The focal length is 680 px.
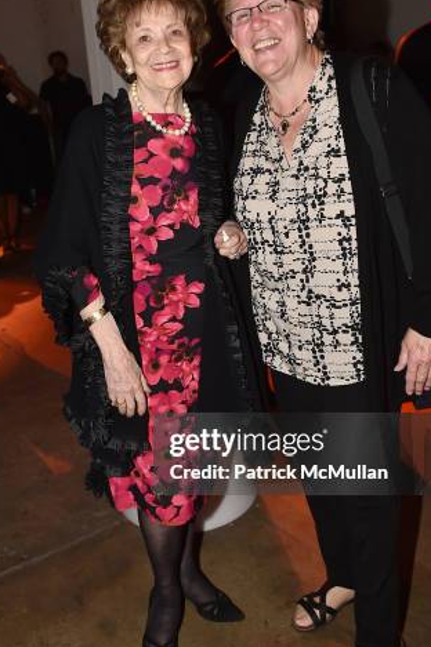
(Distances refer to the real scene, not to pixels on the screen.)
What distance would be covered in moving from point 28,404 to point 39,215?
18.9 feet

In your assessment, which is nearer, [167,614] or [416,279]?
[416,279]

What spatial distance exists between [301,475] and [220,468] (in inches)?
9.6

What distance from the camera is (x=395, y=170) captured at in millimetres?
1400

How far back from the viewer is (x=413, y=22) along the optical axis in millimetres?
7245

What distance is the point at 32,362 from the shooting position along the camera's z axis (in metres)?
4.03

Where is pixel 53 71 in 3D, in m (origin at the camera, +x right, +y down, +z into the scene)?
(-2.32, -3.61, 9.62)

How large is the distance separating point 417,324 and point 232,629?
42.8 inches

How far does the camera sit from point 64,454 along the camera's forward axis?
300cm

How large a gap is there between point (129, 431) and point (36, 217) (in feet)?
24.5

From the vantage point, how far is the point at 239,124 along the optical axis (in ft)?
5.57

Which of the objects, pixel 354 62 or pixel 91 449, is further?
pixel 91 449

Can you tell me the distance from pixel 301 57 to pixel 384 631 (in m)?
1.39

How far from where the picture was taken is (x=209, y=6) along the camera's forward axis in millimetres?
9130

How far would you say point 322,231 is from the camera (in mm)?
1472

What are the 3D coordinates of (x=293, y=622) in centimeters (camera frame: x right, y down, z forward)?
(23, 87, 198)

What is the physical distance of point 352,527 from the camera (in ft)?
5.34

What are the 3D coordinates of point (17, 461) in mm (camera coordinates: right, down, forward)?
(-863, 601, 2959)

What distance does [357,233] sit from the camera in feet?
4.77

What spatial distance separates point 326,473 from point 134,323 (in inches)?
24.3

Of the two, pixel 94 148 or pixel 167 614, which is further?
pixel 167 614
